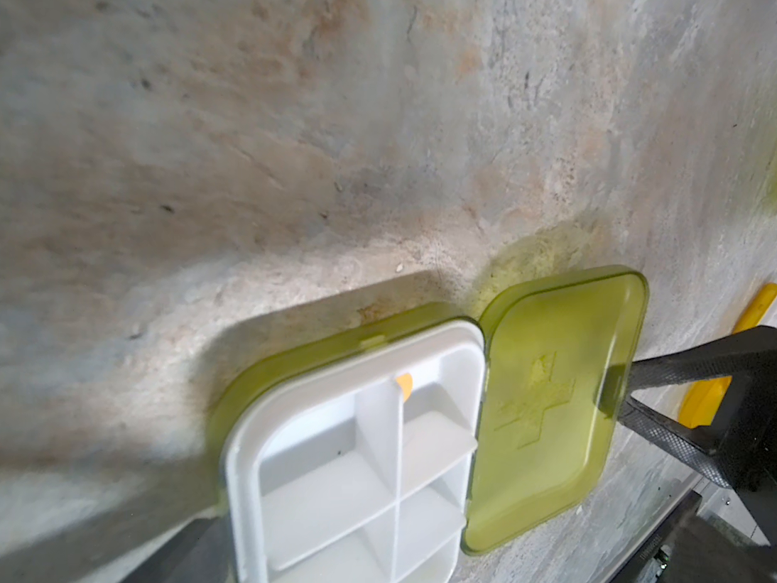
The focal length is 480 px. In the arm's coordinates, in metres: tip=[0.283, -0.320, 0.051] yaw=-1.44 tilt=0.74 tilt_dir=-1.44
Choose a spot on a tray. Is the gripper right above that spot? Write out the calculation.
Tray: pixel (345, 478)
Going straight down, the gripper lands at: (384, 464)
Error right in the image ~ -0.007 m
Error up in the image ~ -0.004 m
Image right, in the arm's axes = (cos(yaw), sin(yaw)) = (cos(-1.44), sin(-1.44)) = (0.130, -0.991)
Image up, in the arm's axes = (-sin(yaw), cos(yaw)) = (0.991, 0.130)
Move = error right * image right + error up * image up = -0.007 * (0.130, -0.991) + (-0.004) * (0.991, 0.130) = (-0.005, 0.006) m
Target = tip + move = (0.283, -0.320) + (-0.005, 0.006) = (0.278, -0.314) m
Length of the move = sqrt((-0.005)**2 + 0.006**2) = 0.008 m
Lined up (within 0.02 m)? 0.008 < 0.02, so yes
